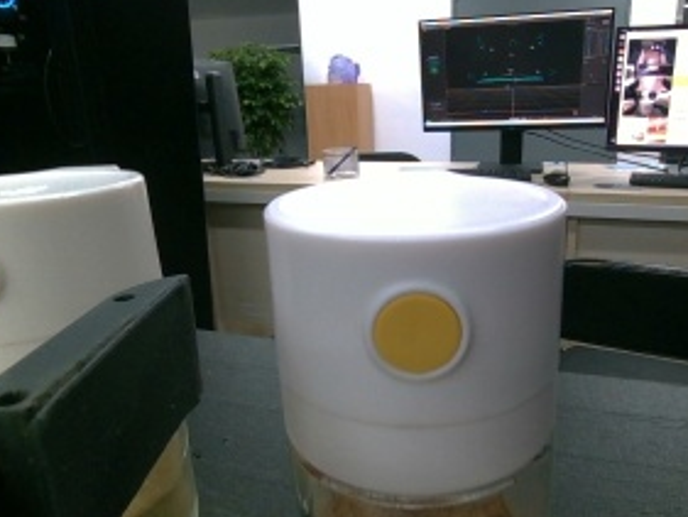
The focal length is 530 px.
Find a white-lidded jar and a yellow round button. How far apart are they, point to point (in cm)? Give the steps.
White-lidded jar: pixel (419, 256), depth: about 8.0 cm
Yellow round button: pixel (419, 329), depth: about 8.3 cm
Gap in the image plane: about 1.1 cm
Depth gap = 8.3 - 8.0 = 0.3 cm
Distance = sqrt(gap in the image plane^2 + depth gap^2) = sqrt(1.1^2 + 0.3^2) = 1.1 cm
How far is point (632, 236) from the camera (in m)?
1.40
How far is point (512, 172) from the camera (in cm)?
167.3
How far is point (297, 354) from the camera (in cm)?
9.4
